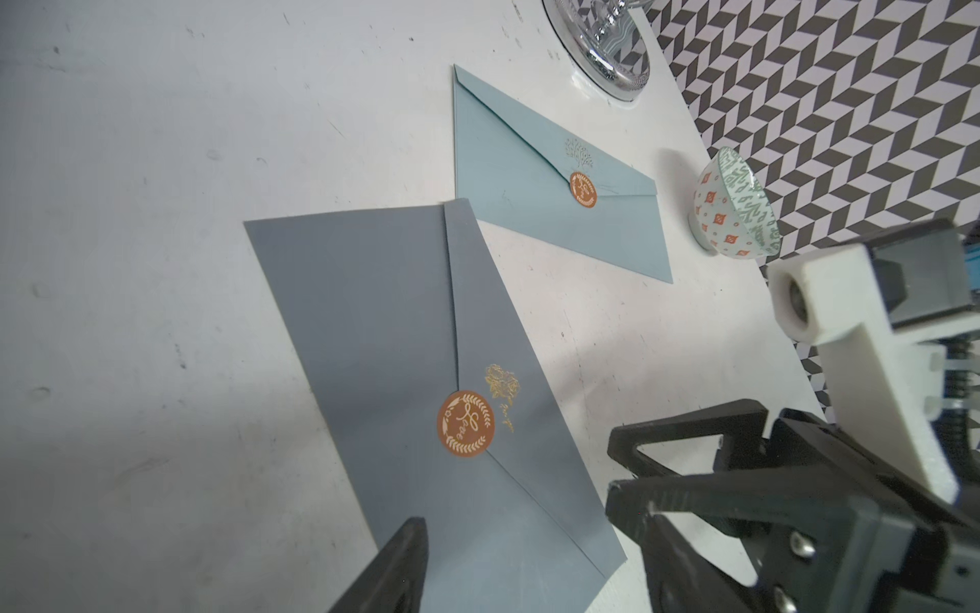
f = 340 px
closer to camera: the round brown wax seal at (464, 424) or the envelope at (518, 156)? The round brown wax seal, it seems.
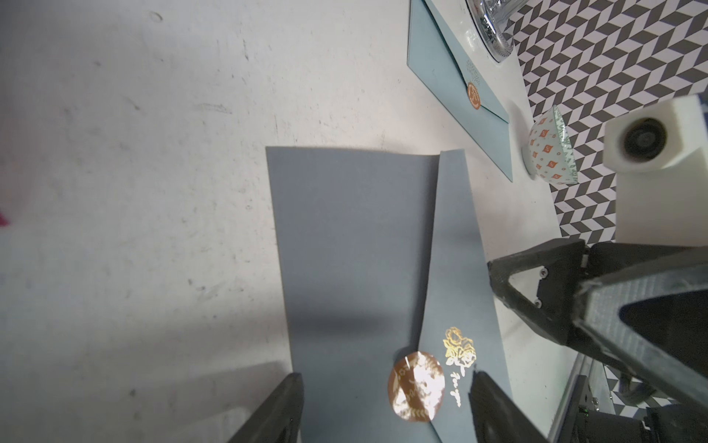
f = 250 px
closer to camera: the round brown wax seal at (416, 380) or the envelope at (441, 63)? The round brown wax seal, it seems.
